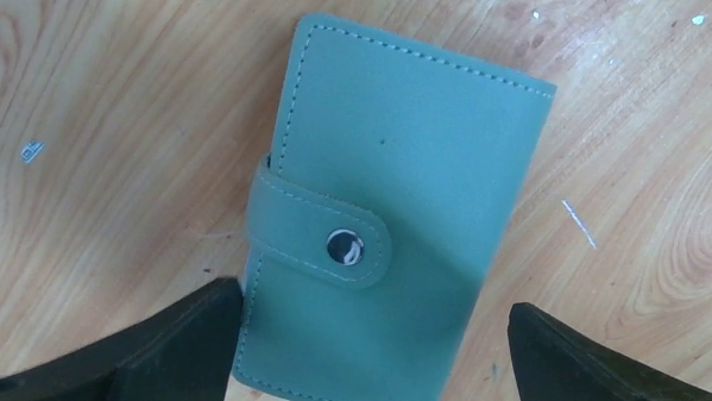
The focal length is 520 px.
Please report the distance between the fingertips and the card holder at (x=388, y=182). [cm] 3.9
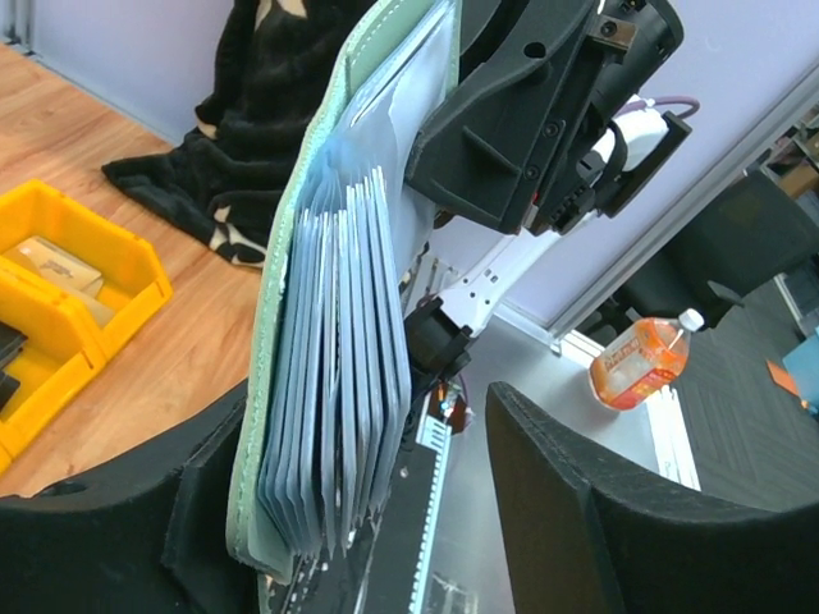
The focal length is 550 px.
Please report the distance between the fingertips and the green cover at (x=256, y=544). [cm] 6.4
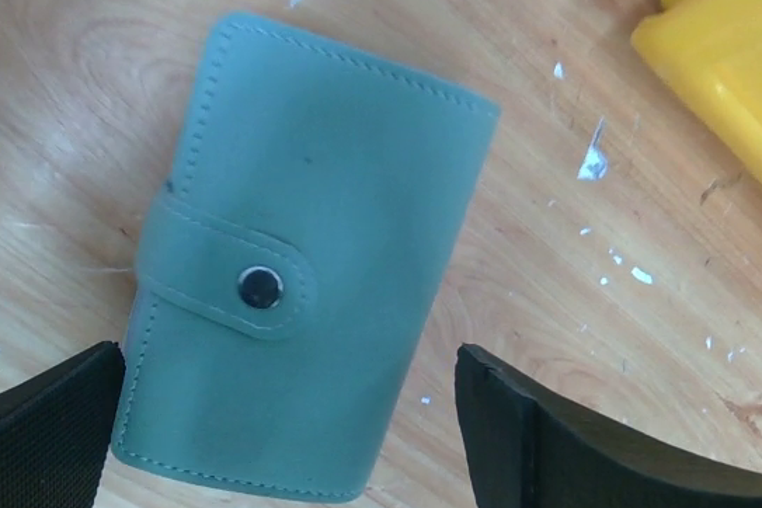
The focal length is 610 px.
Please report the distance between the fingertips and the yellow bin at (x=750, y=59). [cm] 12.6
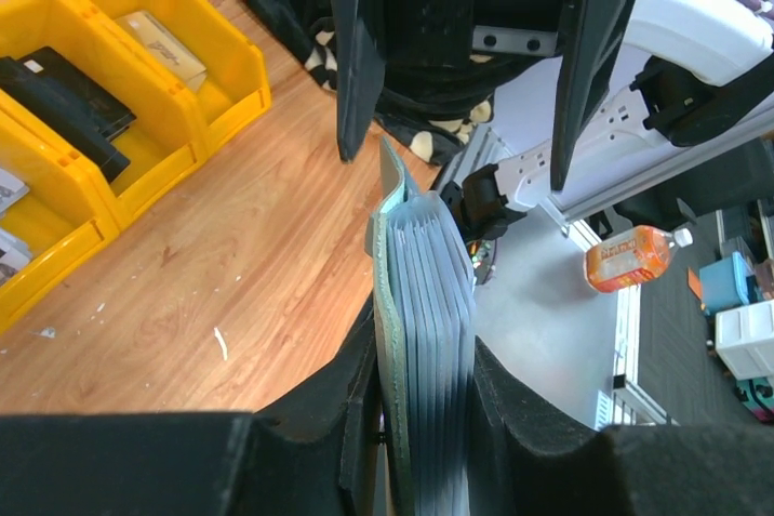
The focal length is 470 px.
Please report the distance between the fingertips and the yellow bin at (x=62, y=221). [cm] 39.7
